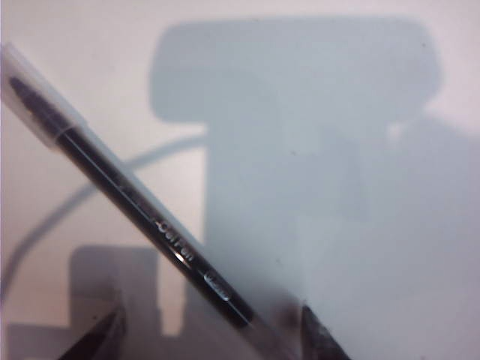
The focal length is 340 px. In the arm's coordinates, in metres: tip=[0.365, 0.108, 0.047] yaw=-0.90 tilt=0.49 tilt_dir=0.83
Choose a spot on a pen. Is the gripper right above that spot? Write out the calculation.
Pen: pixel (28, 100)
Spot straight below the gripper: (217, 298)
Error right in the image: about -0.060 m
Error up in the image: about 0.059 m
Image right, in the arm's axes = (cos(yaw), sin(yaw)) = (cos(-0.90), sin(-0.90)) = (0.622, -0.783)
Image up, in the arm's axes = (-sin(yaw), cos(yaw)) = (0.783, 0.622)
Move = error right * image right + error up * image up = -0.060 * (0.622, -0.783) + 0.059 * (0.783, 0.622) = (0.009, 0.084) m
Goal = tip + move = (0.365, 0.108) + (0.009, 0.084) = (0.374, 0.192) m
Length of the move = sqrt(0.009^2 + 0.084^2) = 0.084 m
Lined up (within 0.02 m)? 0.084 >= 0.02, so no
